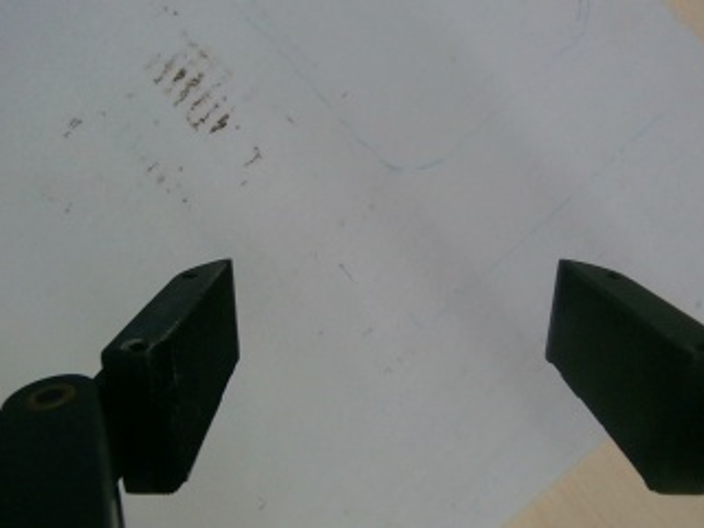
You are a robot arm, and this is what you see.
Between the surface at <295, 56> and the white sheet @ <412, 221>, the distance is 13.5 cm.
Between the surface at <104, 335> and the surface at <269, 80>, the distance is 20.2 cm.
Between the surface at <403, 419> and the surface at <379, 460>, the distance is 3.0 cm.
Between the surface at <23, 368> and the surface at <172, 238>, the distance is 13.4 cm.
